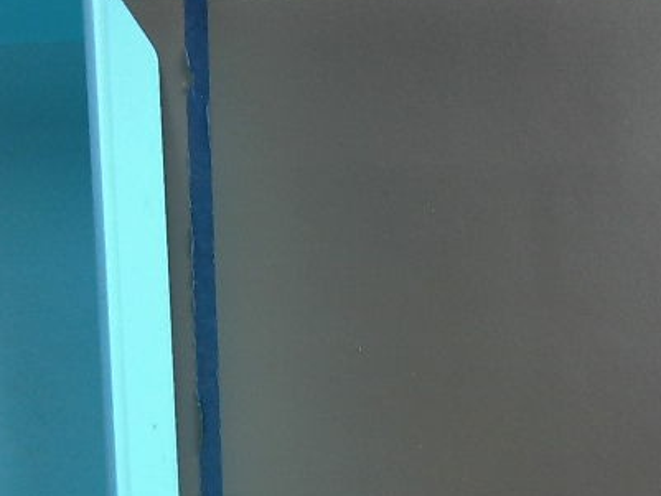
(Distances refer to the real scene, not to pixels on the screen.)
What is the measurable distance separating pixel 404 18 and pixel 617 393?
0.19 metres

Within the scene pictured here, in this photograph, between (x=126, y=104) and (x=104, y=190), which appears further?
(x=126, y=104)

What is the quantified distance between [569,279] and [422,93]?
0.346 ft

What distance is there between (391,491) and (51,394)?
158mm

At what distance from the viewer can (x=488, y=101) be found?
33.6 cm

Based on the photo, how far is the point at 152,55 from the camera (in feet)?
1.09

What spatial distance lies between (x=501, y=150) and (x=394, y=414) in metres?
0.13

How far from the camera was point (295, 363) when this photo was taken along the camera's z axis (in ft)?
1.12

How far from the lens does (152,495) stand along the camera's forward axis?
0.29m

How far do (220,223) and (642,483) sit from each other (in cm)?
22.5

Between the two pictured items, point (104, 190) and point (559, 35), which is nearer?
point (104, 190)

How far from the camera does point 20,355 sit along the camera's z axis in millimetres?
345

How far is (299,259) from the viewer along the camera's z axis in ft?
1.12

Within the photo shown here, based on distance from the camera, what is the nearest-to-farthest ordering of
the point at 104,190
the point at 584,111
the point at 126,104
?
1. the point at 104,190
2. the point at 126,104
3. the point at 584,111

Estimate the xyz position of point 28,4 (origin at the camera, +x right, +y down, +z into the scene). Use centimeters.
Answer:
(-11.3, -9.1, 30.1)

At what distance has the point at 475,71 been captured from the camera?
33.6 centimetres

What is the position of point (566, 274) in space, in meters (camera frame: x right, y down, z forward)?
(0.106, 0.012, 0.335)

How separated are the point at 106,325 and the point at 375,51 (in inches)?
6.77

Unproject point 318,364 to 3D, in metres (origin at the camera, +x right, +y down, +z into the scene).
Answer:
(-0.005, 0.053, 0.341)

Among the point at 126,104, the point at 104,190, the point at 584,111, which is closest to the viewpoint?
the point at 104,190

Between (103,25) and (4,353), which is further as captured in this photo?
(4,353)

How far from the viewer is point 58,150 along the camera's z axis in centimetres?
34.3

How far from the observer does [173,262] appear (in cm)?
34.4
